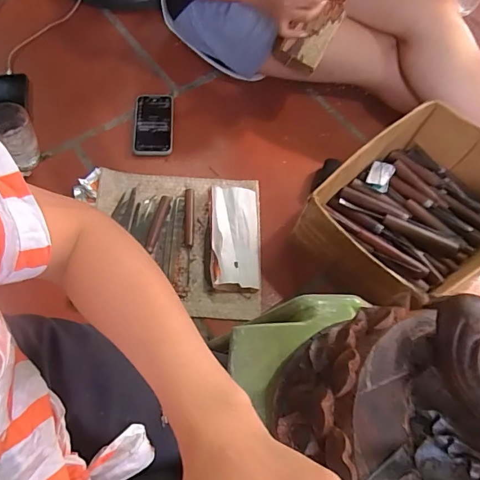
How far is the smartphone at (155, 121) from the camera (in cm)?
85.7
